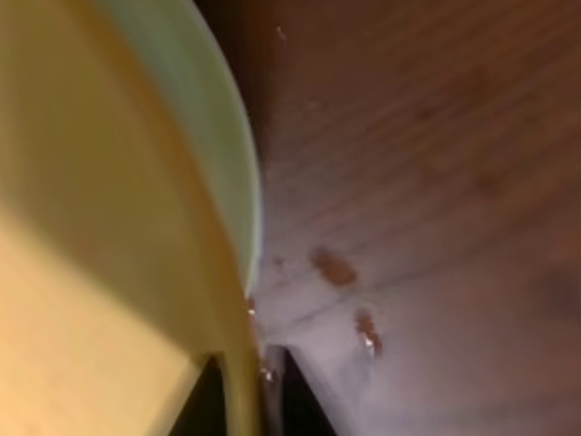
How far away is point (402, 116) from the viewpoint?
6.90 inches

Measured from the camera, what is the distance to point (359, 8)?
16.2 centimetres

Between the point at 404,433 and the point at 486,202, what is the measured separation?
0.265 ft

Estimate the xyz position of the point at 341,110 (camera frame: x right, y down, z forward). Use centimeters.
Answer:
(1.3, -2.9, 17.2)

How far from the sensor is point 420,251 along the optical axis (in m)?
0.192

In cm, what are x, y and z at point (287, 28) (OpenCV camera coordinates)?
(-0.1, -4.8, 16.1)

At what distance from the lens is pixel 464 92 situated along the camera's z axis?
0.176 metres

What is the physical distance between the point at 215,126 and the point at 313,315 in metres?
0.074

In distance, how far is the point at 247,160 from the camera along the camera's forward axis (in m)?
0.148

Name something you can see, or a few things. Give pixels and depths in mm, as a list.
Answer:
- mint plate (178, 68): 137 mm

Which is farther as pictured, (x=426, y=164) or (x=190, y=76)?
(x=426, y=164)

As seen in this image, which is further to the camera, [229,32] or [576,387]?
[576,387]

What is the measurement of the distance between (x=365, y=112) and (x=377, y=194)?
2.4cm

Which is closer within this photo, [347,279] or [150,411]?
[150,411]

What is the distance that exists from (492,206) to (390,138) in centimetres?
3.8

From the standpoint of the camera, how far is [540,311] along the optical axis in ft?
0.679

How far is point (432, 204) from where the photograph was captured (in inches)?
7.36

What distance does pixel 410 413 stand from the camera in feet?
0.703
